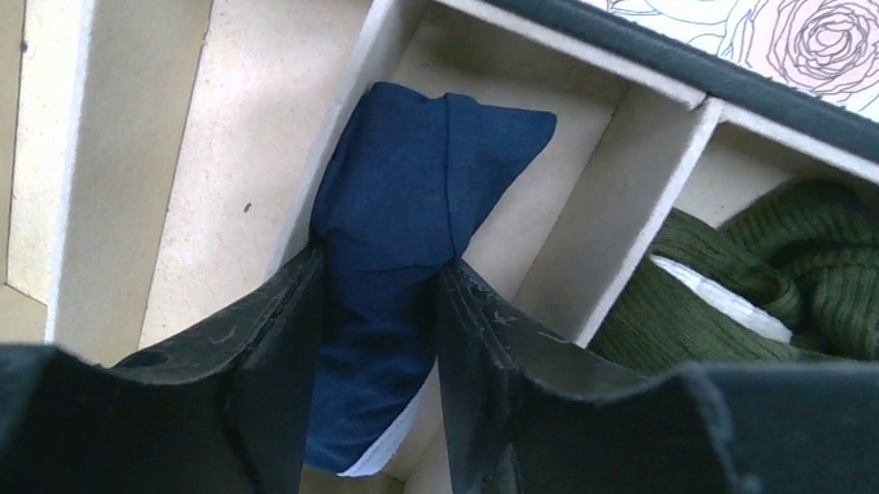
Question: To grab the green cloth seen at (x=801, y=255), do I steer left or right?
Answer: right

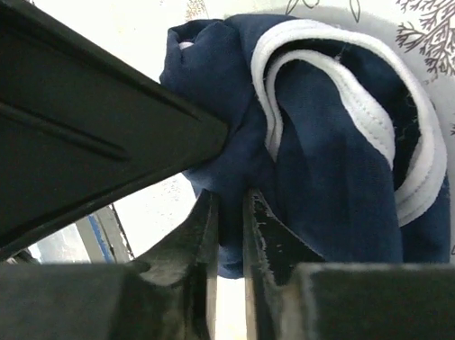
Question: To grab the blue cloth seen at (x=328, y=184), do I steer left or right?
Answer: right

